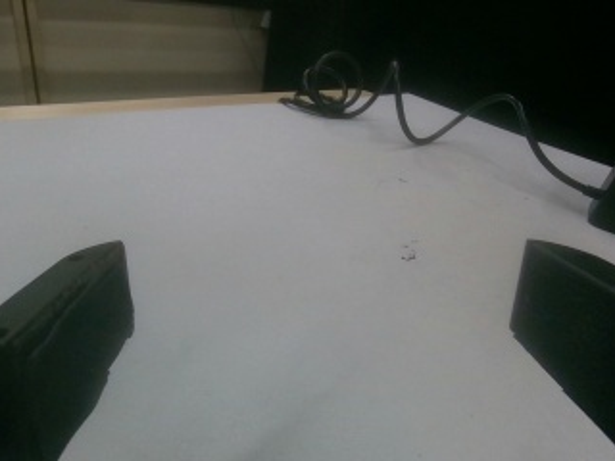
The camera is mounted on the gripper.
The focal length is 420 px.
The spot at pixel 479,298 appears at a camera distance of 0.26m.
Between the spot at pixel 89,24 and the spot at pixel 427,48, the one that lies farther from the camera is the spot at pixel 89,24.
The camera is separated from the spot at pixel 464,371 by 0.21m.
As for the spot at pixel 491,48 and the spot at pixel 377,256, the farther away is the spot at pixel 491,48.
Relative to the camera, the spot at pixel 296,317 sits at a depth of 0.22m.
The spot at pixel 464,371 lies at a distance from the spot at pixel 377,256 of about 0.09m.
